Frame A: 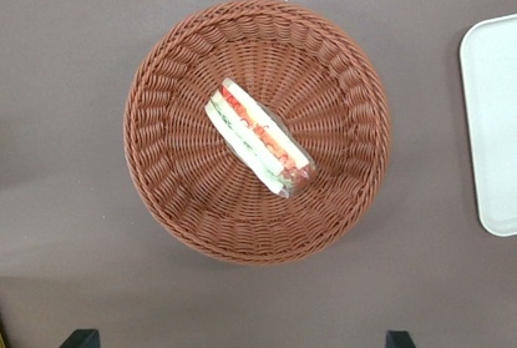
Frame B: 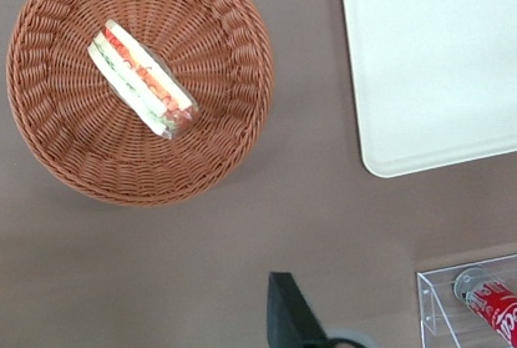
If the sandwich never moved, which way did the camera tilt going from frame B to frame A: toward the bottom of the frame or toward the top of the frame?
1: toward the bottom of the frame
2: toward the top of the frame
2

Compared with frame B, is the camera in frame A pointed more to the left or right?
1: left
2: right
1

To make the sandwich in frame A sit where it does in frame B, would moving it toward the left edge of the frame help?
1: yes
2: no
1

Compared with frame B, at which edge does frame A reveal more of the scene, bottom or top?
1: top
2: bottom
1

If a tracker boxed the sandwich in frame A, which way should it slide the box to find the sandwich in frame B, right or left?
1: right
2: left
2

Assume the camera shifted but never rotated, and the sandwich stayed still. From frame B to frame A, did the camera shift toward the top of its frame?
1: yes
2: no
1

